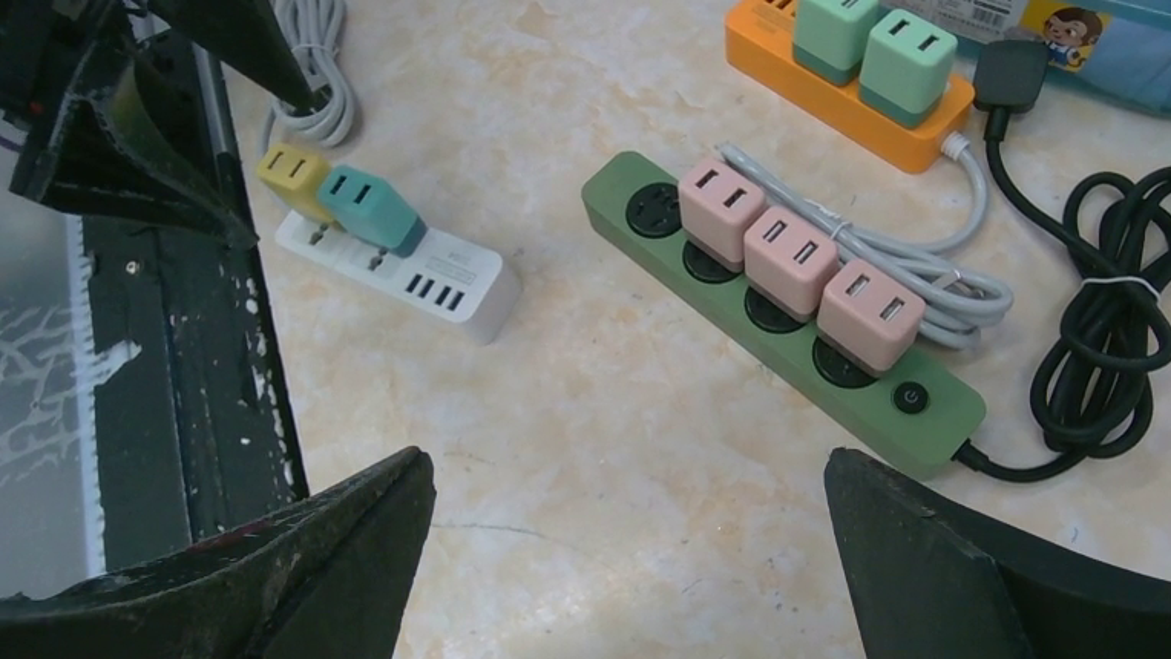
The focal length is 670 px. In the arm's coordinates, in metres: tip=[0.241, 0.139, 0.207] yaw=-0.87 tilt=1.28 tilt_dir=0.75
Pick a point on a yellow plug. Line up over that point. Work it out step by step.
Yellow plug: pixel (295, 169)
Going straight down, the gripper lands at: (694, 568)
Error right in the picture ≈ -0.215 m
Error up in the picture ≈ 0.210 m
Picture right, in the arm's axes = (cos(yaw), sin(yaw)) = (cos(-0.87), sin(-0.87)) = (0.645, -0.764)
Picture up, in the arm's axes = (-sin(yaw), cos(yaw)) = (0.764, 0.645)
Move = error right × picture right + error up × picture up = -0.215 × (0.645, -0.764) + 0.210 × (0.764, 0.645) = (0.022, 0.300) m
New position = tip + move = (0.241, 0.139) + (0.022, 0.300) = (0.263, 0.439) m
Length of the move = √(0.022² + 0.300²) = 0.301 m
Lined up before moving (within 0.02 m)? 0.301 ≥ 0.02, so no
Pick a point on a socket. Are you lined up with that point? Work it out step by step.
Socket: pixel (918, 437)
Going straight down, the gripper lands at: (694, 568)
Error right in the picture ≈ 0.108 m
Error up in the picture ≈ 0.053 m
Picture right, in the arm's axes = (cos(yaw), sin(yaw)) = (cos(-0.87), sin(-0.87)) = (0.645, -0.764)
Picture up, in the arm's axes = (-sin(yaw), cos(yaw)) = (0.764, 0.645)
Move = error right × picture right + error up × picture up = 0.108 × (0.645, -0.764) + 0.053 × (0.764, 0.645) = (0.110, -0.048) m
New position = tip + move = (0.241, 0.139) + (0.110, -0.048) = (0.351, 0.091) m
Length of the move = √(0.110² + (-0.048)²) = 0.120 m
Lined up (within 0.02 m)? 0.120 ≥ 0.02, so no
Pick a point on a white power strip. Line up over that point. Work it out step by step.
White power strip: pixel (452, 279)
Going straight down, the gripper lands at: (694, 568)
Error right in the picture ≈ -0.133 m
Error up in the picture ≈ 0.158 m
Picture right, in the arm's axes = (cos(yaw), sin(yaw)) = (cos(-0.87), sin(-0.87)) = (0.645, -0.764)
Picture up, in the arm's axes = (-sin(yaw), cos(yaw)) = (0.764, 0.645)
Move = error right × picture right + error up × picture up = -0.133 × (0.645, -0.764) + 0.158 × (0.764, 0.645) = (0.035, 0.204) m
New position = tip + move = (0.241, 0.139) + (0.035, 0.204) = (0.276, 0.343) m
Length of the move = √(0.035² + 0.204²) = 0.207 m
Lined up before moving (within 0.02 m)? 0.207 ≥ 0.02, so no
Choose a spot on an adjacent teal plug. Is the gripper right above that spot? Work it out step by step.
Adjacent teal plug: pixel (909, 60)
Going straight down, the gripper lands at: (694, 568)
Error right in the picture ≈ 0.119 m
Error up in the picture ≈ 0.234 m
Picture right, in the arm's axes = (cos(yaw), sin(yaw)) = (cos(-0.87), sin(-0.87)) = (0.645, -0.764)
Picture up, in the arm's axes = (-sin(yaw), cos(yaw)) = (0.764, 0.645)
Move = error right × picture right + error up × picture up = 0.119 × (0.645, -0.764) + 0.234 × (0.764, 0.645) = (0.256, 0.060) m
New position = tip + move = (0.241, 0.139) + (0.256, 0.060) = (0.497, 0.199) m
Length of the move = √(0.256² + 0.060²) = 0.263 m
Lined up (within 0.02 m)? 0.263 ≥ 0.02, so no
